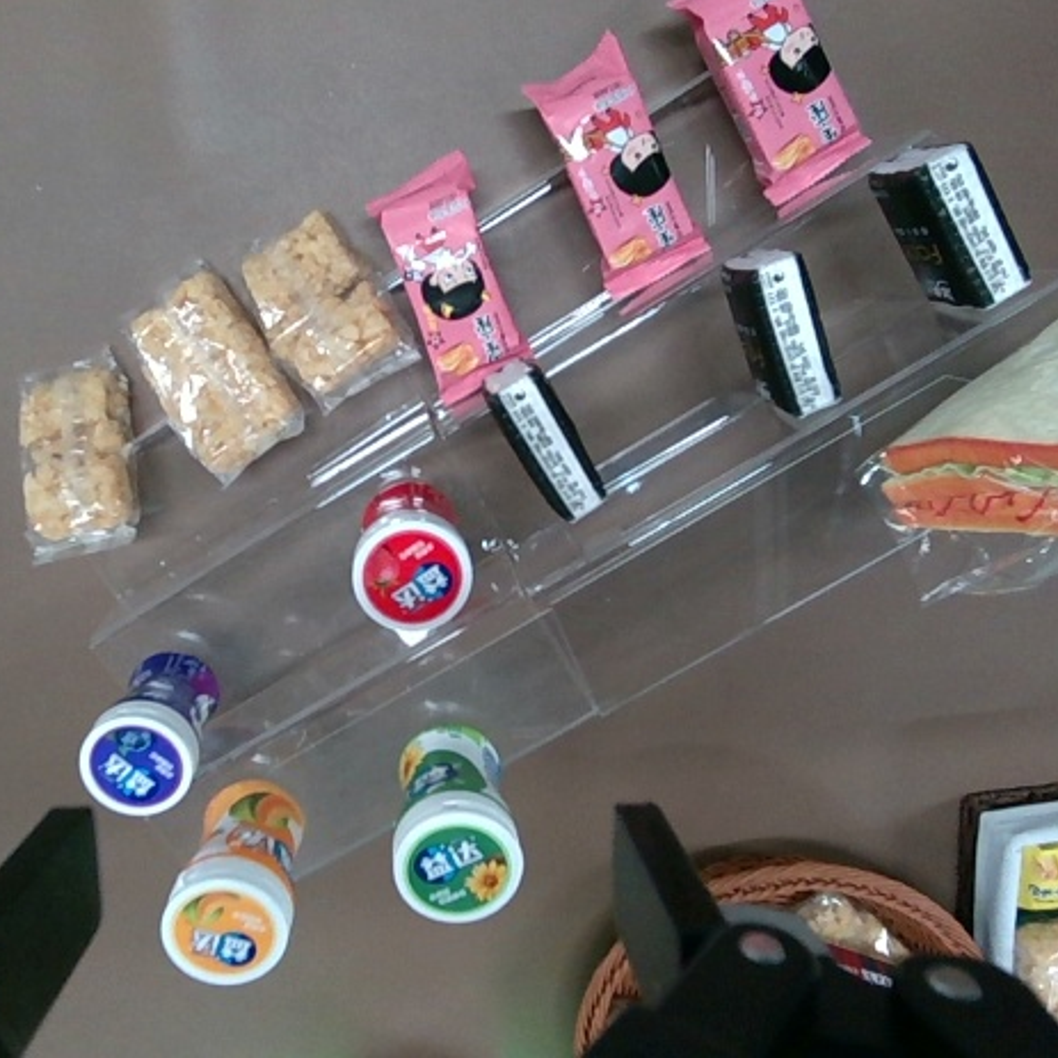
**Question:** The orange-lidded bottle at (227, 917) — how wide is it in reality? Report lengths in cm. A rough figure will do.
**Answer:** I'd put it at 5 cm.

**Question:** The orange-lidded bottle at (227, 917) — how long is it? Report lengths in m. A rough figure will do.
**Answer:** around 0.09 m

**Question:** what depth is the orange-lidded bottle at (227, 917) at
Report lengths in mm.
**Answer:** Approximately 372 mm.

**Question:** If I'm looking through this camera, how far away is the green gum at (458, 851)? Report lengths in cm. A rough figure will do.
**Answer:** I'd estimate 37 cm.

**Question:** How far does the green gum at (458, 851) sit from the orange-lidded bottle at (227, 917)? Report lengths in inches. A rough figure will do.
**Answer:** ~4 in

